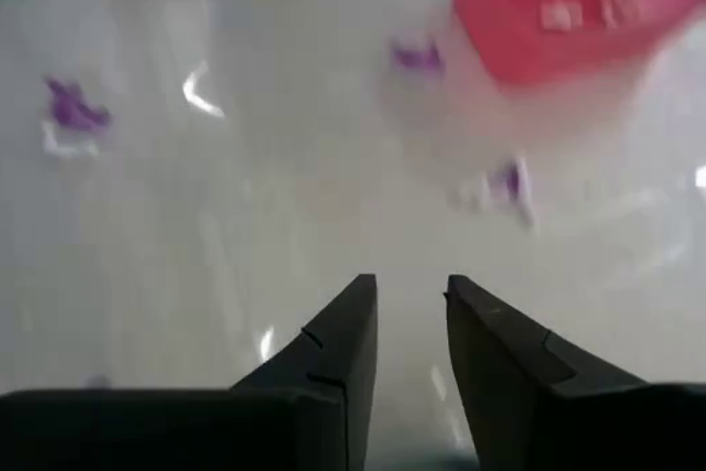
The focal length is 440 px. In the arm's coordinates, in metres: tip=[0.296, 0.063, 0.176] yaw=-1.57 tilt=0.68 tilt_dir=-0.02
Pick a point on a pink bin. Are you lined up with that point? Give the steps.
Pink bin: at (554, 18)
Spot straight below the gripper: (390, 344)
Offset right in the image ≈ 0.139 m
Offset up in the image ≈ 0.270 m
Image right, in the arm's axes = (cos(yaw), sin(yaw)) = (cos(-1.57), sin(-1.57)) = (0.001, -1.000)
Image up, in the arm's axes = (-sin(yaw), cos(yaw)) = (1.000, 0.001)
Move = offset right * image right + offset up * image up = 0.139 * (0.001, -1.000) + 0.270 * (1.000, 0.001) = (0.270, -0.139) m
Target = tip + move = (0.296, 0.063) + (0.270, -0.139) = (0.566, -0.076) m
Length of the move = sqrt(0.270^2 + (-0.139)^2) = 0.304 m
Lined up (within 0.02 m)? 0.304 >= 0.02, so no
